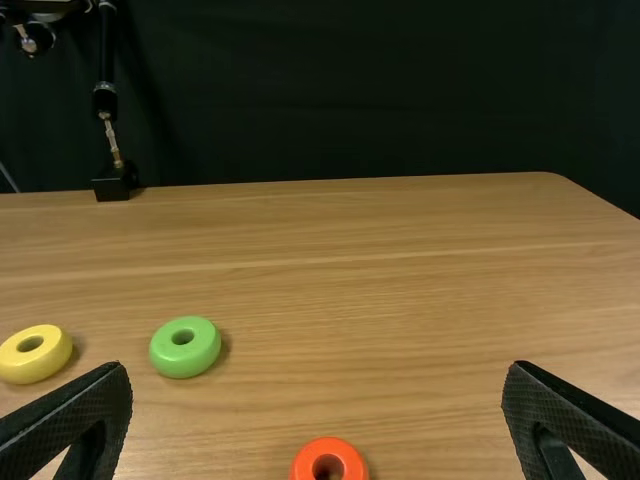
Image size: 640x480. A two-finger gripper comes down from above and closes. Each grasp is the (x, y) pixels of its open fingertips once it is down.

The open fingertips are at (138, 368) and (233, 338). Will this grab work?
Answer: Yes

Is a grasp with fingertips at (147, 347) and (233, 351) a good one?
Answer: Yes

